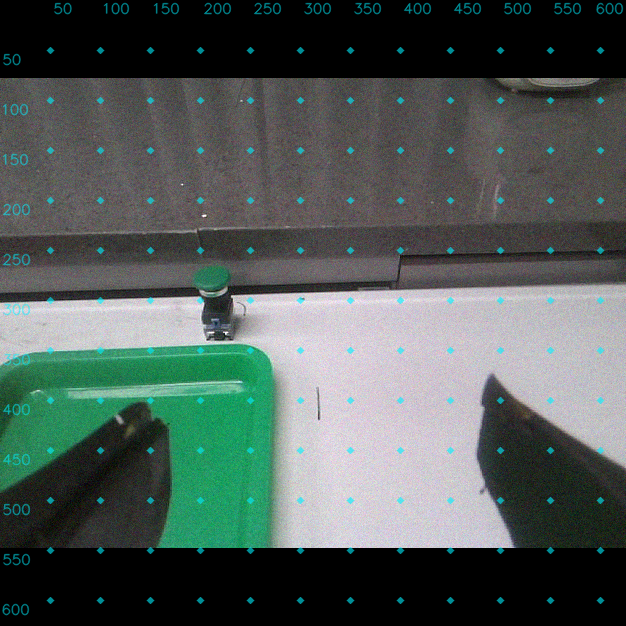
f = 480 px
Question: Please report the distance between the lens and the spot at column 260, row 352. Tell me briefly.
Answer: It's roughly 461 millimeters from the lens.

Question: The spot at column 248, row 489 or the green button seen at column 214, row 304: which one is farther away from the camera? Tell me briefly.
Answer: The green button seen at column 214, row 304.

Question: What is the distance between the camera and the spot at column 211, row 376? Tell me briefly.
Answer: The depth is 469 millimeters.

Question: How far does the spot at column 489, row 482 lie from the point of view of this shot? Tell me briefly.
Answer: Estimated at 110 millimeters.

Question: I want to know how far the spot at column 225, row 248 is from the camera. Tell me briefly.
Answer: Roughly 531 millimeters from the viewpoint.

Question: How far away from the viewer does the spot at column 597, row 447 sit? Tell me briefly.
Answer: 413 millimeters from the camera.

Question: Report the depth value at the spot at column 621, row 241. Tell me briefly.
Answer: Around 535 millimeters.

